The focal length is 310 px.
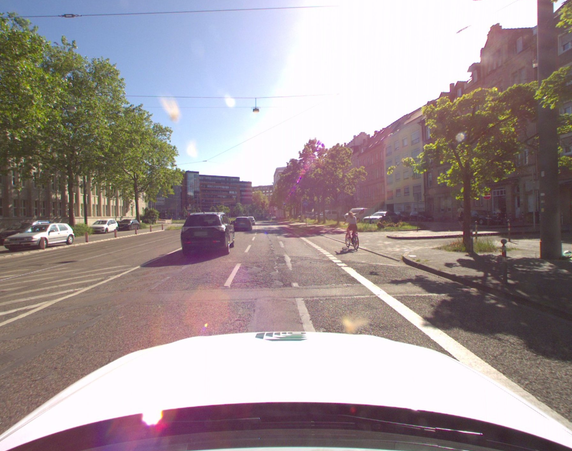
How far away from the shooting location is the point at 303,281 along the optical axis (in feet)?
24.2

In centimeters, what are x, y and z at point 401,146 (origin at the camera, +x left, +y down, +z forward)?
(-1975, -1336, 5347)

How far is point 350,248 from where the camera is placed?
14.0m

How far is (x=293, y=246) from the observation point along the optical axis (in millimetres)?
14981

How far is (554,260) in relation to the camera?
8510 millimetres

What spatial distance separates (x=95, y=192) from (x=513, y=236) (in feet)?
187

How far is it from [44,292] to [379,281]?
24.4ft

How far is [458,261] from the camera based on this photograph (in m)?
9.16

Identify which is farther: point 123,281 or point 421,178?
point 421,178

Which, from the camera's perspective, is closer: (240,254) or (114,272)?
(114,272)

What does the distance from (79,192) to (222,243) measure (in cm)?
4609

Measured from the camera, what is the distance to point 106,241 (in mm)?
21491

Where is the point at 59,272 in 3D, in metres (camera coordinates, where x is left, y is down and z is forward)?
(6.88, 1.40, 9.26)

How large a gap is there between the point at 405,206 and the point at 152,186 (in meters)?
43.6

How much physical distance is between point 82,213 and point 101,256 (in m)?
42.4

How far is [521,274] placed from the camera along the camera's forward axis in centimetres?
719

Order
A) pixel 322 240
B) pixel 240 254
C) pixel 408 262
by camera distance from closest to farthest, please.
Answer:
pixel 408 262
pixel 240 254
pixel 322 240

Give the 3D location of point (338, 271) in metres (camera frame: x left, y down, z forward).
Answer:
(-1.41, 1.23, 8.60)

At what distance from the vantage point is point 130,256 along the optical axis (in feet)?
40.7

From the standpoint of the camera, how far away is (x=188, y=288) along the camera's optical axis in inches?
270

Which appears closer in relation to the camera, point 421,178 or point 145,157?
point 145,157

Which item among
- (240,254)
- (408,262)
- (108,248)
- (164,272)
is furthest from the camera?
(108,248)

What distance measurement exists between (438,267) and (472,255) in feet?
7.88
